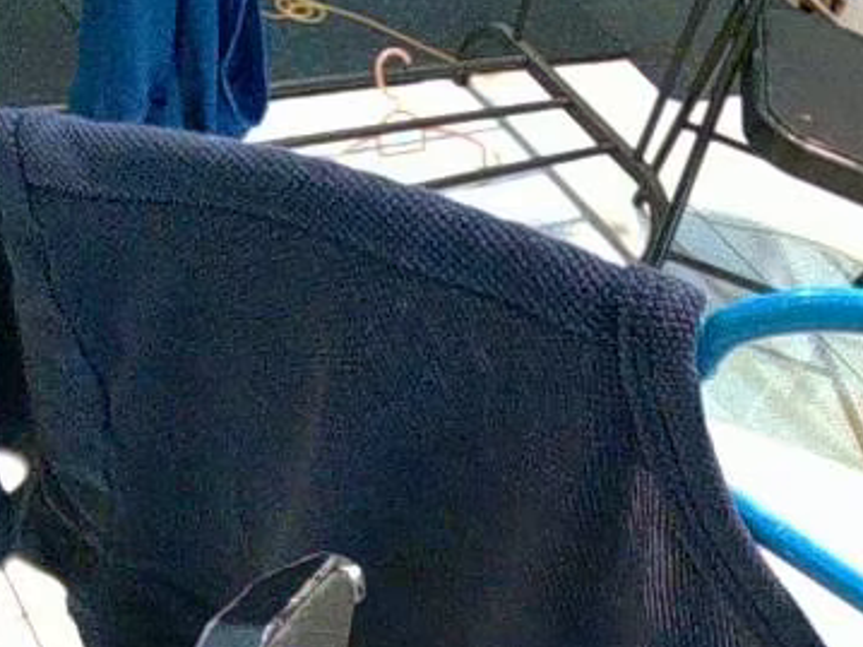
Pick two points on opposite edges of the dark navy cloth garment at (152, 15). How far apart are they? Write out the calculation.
Physical span ≈ 13.6 cm
Endpoints: (82, 15), (260, 15)
Span in the image = 260 - 82 = 178 px
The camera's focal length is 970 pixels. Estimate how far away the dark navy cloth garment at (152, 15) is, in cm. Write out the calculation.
Distance from the camera = focal length · physical span / span in the image = 970 · 13.6 / 178 = 74.1 cm
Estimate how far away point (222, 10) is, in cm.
79.5
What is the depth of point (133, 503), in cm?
22.1
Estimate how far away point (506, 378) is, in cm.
13.8
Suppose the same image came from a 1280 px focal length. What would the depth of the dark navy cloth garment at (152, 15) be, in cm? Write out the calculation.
Distance from the camera = focal length · physical span / span in the image = 1280 · 13.6 / 178 = 97.8 cm
